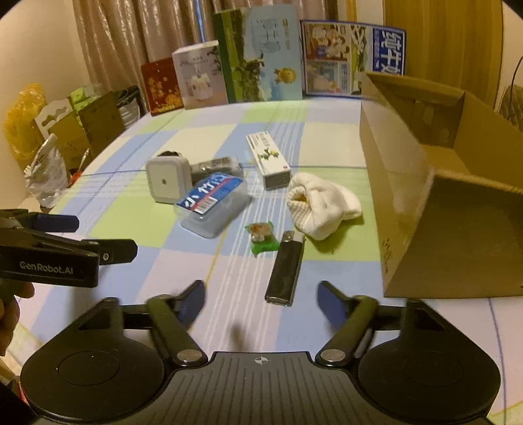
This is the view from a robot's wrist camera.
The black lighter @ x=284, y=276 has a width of 0.02 metres.
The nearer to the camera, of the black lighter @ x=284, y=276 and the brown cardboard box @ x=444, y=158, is the black lighter.
